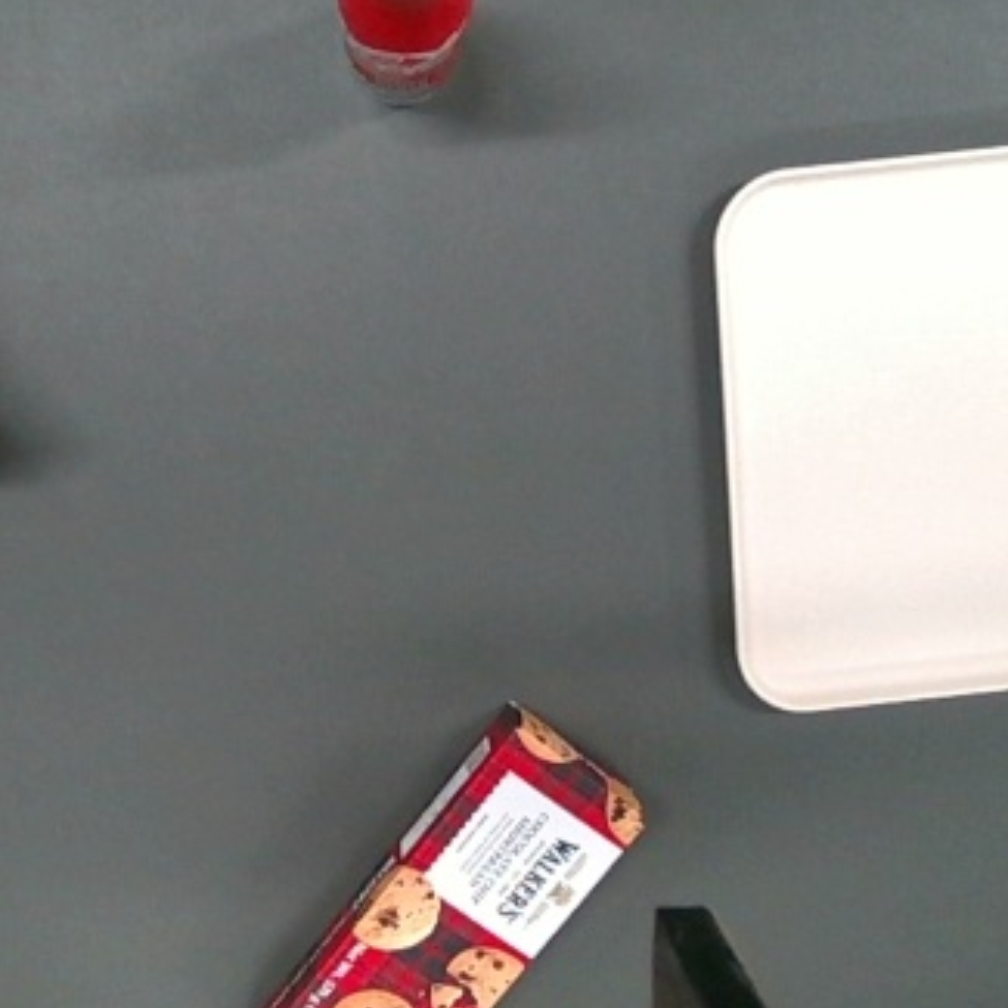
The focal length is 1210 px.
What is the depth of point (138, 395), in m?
0.522
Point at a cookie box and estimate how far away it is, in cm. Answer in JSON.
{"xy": [528, 823], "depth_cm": 52.8}
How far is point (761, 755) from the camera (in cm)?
56.1
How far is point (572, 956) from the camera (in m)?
0.581
